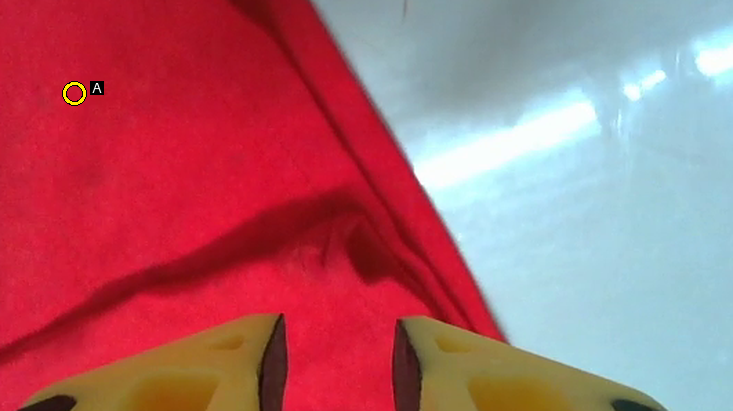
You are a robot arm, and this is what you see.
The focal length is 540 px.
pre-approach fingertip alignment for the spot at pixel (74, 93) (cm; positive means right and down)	-6, -3
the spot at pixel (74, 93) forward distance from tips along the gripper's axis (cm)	5
